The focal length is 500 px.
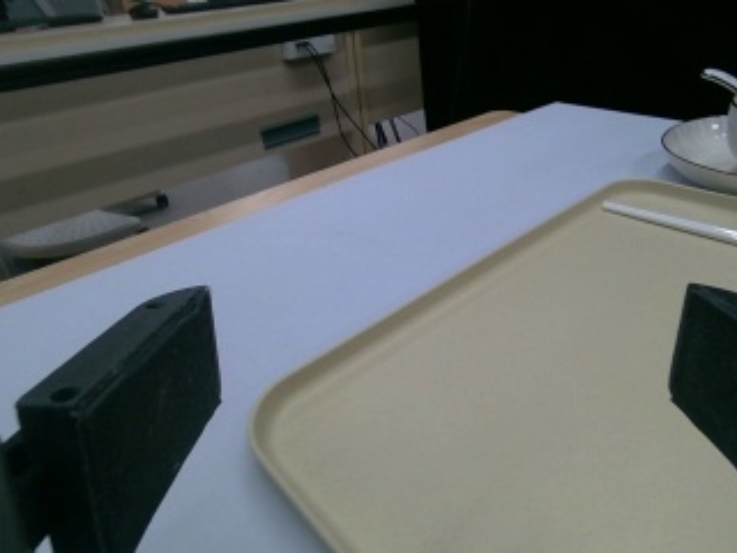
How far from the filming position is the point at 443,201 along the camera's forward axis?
44.0 cm

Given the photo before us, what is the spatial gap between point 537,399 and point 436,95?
140.8cm

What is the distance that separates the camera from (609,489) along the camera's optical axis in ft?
0.62

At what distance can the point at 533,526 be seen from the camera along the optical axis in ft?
0.60

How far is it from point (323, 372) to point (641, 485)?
0.15 metres

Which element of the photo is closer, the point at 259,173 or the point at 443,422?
the point at 443,422

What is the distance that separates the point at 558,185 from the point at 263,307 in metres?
0.29

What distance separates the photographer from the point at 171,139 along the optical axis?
4.393ft

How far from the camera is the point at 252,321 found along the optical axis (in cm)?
31.7

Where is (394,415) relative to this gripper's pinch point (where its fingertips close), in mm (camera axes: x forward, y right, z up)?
(123, -2, -58)

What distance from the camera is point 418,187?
47.3 centimetres

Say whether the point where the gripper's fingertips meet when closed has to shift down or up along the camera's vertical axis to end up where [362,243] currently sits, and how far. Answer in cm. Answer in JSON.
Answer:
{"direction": "up", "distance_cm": 3.4}

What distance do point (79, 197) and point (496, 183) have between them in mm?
1172

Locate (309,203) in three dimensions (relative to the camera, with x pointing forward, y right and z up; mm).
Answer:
(468, -54, 68)

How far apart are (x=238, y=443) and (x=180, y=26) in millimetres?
1040

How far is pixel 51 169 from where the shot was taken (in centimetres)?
121.5

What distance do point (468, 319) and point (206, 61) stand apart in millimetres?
1256

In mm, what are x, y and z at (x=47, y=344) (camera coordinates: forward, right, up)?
(322, -202, -43)

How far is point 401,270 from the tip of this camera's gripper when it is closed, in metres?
0.24

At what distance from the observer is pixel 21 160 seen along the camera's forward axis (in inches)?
46.21

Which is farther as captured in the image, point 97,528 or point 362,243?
point 362,243

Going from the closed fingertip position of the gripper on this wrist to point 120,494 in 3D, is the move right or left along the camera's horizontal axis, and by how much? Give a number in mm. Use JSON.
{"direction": "left", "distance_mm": 47}

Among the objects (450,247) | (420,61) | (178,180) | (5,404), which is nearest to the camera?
(5,404)

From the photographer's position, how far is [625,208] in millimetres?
382

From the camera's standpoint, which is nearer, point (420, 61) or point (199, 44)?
point (199, 44)

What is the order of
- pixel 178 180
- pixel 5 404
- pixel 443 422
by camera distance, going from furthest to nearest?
pixel 178 180 > pixel 5 404 > pixel 443 422

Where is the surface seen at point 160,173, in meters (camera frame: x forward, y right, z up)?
(1.359, -0.556, 0.275)
